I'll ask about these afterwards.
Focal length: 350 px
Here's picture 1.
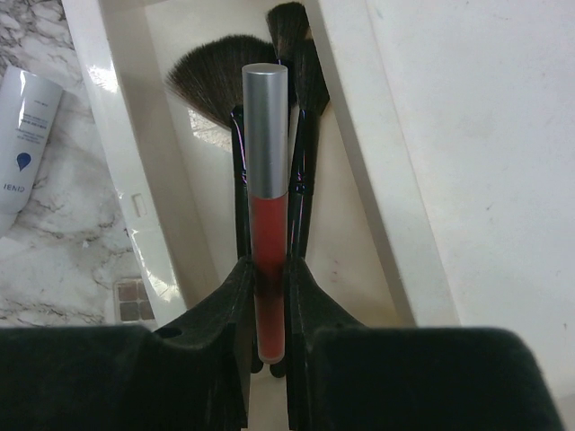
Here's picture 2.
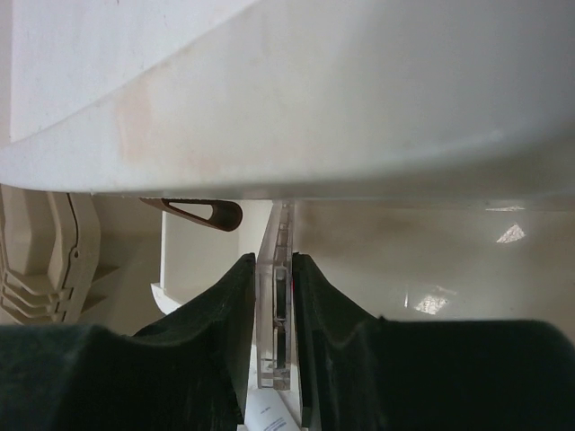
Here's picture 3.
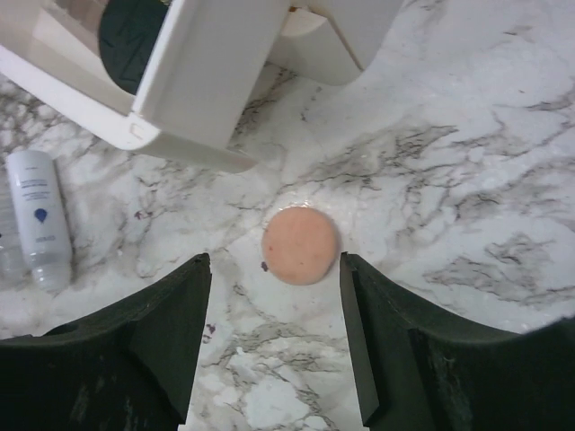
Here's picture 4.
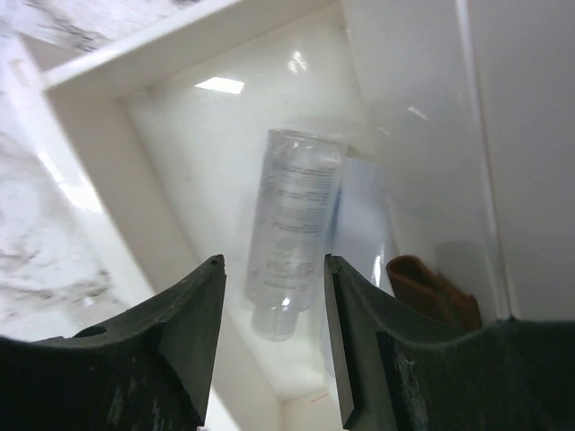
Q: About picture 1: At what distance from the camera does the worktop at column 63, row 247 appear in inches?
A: 14.0
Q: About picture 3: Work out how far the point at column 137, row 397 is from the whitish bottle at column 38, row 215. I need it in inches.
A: 14.6
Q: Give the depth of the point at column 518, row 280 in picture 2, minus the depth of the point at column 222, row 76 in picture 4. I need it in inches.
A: -1.5
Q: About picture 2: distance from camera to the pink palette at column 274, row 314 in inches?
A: 5.1
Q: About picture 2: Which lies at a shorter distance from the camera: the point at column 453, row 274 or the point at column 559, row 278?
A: point at column 559, row 278
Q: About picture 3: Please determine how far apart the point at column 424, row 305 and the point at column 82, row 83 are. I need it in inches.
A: 9.7
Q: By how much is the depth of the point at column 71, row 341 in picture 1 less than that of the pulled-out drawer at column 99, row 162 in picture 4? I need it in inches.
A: 4.6
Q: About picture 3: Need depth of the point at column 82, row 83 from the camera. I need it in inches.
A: 9.0
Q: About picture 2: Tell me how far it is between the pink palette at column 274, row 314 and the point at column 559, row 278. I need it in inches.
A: 4.9
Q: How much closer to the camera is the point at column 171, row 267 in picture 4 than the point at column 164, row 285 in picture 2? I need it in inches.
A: 2.4
